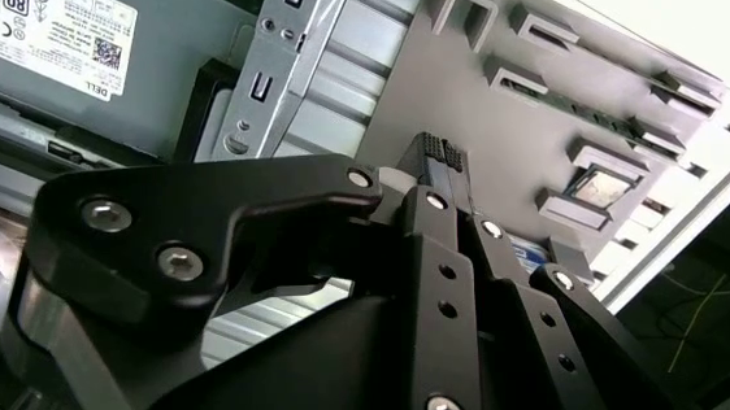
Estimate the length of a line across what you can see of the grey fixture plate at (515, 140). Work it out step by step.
Real span ~ 21.4 cm
Edges: (399, 54), (659, 175)
Span in the image = sqrt((659 - 399)**2 + (175 - 54)**2) = 287 px
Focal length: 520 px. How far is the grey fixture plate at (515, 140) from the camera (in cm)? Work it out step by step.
Distance = focal length * real span / span in the image = 520 * 21.4 / 287 = 38.8 cm
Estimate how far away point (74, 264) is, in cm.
6.7
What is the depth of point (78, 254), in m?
0.07
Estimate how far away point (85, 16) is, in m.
0.19
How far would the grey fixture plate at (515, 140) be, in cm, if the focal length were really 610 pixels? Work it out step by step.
Distance = focal length * real span / span in the image = 610 * 21.4 / 287 = 45.5 cm
